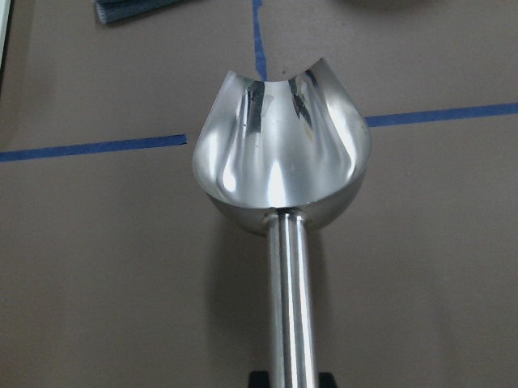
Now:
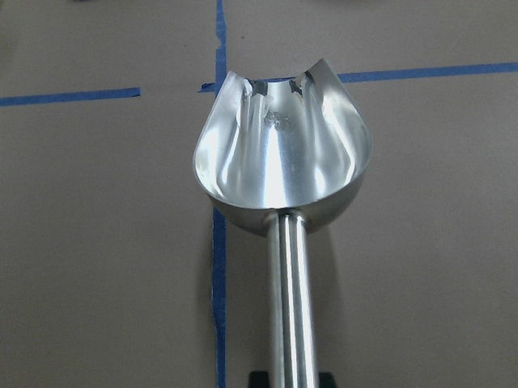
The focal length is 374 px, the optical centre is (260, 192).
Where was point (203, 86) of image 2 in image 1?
hidden
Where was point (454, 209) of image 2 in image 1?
[492, 263]
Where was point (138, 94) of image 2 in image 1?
[185, 142]
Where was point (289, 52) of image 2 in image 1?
hidden
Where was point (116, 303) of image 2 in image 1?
[192, 354]
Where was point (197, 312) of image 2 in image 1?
[263, 362]
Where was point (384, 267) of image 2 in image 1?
[426, 319]
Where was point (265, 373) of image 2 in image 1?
on the gripper
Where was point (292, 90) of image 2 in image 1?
moved
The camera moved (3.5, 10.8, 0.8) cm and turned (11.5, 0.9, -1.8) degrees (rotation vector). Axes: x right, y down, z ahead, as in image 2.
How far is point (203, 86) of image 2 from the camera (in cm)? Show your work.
Match in image 1: hidden, so can't triangulate
Estimated depth ≈ 33.4 cm
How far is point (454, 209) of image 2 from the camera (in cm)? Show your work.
Match in image 1: (492, 263)
Lens distortion: small
Without the rotation = (492, 263) rotated by (-11.5, -0.9, 1.8) degrees = (495, 352)
Shift in y = 352 - 209 = 143 px
Pixels from centre = 352 - 192 = 160 px
Depth = (focal length × move down - pixels from centre × move ahead) / shift = (374 × 10.8 - 160 × 0.8) / 143 = (4039.2 - 128) / 143 = 3911.2 / 143 = 27.4 cm
